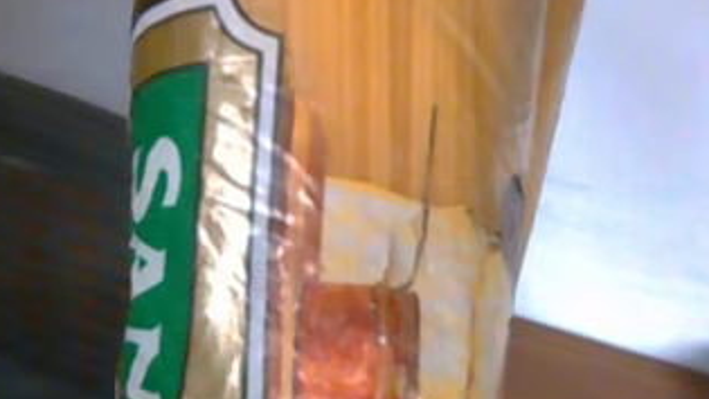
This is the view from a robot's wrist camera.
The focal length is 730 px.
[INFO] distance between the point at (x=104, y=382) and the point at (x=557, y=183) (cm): 38.0
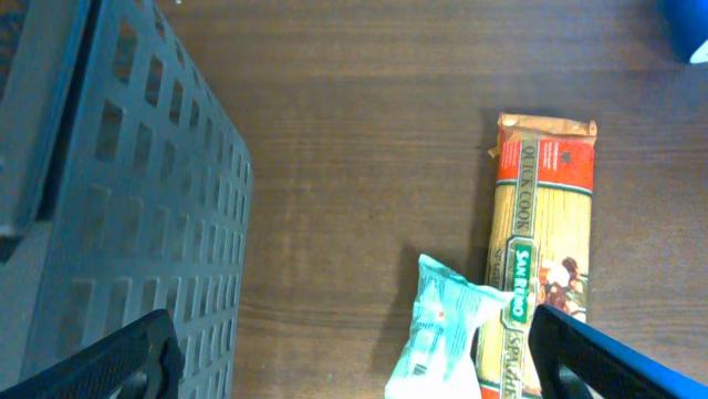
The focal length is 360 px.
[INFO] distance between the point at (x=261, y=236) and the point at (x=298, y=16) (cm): 26.4
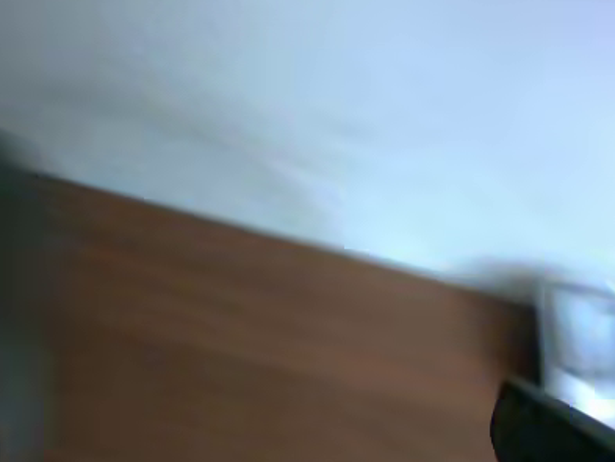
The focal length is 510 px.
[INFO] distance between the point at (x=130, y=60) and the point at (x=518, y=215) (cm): 38.4
